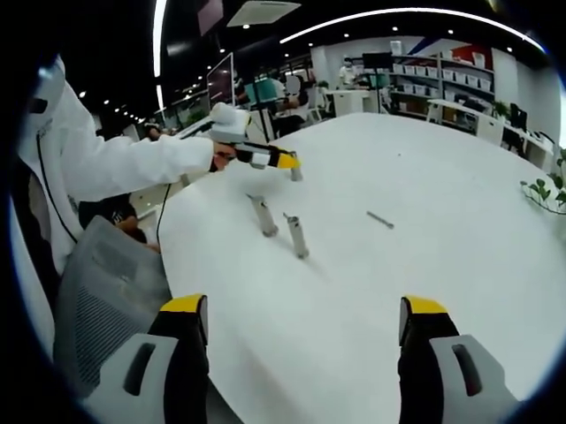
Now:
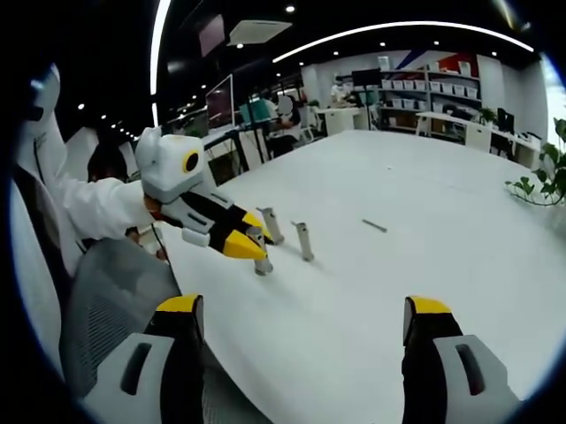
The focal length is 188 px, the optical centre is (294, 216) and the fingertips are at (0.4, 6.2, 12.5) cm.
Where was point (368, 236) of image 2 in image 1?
[370, 231]
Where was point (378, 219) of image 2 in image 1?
[383, 213]
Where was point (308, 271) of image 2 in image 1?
[301, 269]
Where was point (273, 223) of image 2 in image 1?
[265, 212]
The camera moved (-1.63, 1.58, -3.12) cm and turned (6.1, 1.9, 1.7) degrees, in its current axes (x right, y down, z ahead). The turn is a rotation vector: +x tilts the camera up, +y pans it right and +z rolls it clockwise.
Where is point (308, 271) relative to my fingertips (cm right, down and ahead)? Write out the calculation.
In image 1: (301, 269)
Lens distortion: small
Without the rotation = (301, 269) rotated by (-6.1, -1.9, -1.7) degrees = (297, 291)
Shift in y = 291 - 271 = 20 px
Pixels from centre = 291 - 216 = 75 px
Depth = (focal length * move down - pixels from centre * move ahead) / shift = (188 * 1.58 - 75 * (-3.12)) / 20 = (297.04 - (-234)) / 20 = 531.04 / 20 = 26.6 cm
Right of the camera: about 2.0 cm
Down from the camera: about 8.1 cm
Offset = (right, down, depth) - fingertips = (2.0, 8.1, 26.6) - (0.4, 6.2, 12.5) = (1.6, 1.9, 14.1) cm
Between the fingers? no
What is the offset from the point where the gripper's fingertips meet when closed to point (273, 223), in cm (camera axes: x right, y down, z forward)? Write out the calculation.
In image 1: (265, 212)
Lens distortion: small
Without the rotation = (265, 212) rotated by (-6.1, -1.9, -1.7) degrees = (259, 233)
Shift in x = 259 - 273 = -14 px
Pixels from centre = 259 - 294 = -35 px
Depth = (focal length * move right - pixels from centre * move ahead) / shift = (188 * (-1.63) - (-35) * (-3.12)) / (-14) = (-306.44 - 109.2) / (-14) = -415.64 / (-14) = 29.7 cm
Right of the camera = (x - centre x) * depth / focal length = (273 - 294) * 29.7 / 188 = -3.3 cm
Down from the camera = (y - centre y) * depth / focal length = (223 - 216) * 29.7 / 188 = 1.1 cm
Offset = (right, down, depth) - fingertips = (-3.3, 1.1, 29.7) - (0.4, 6.2, 12.5) = (-3.7, -5.1, 17.2) cm
Between the fingers? no
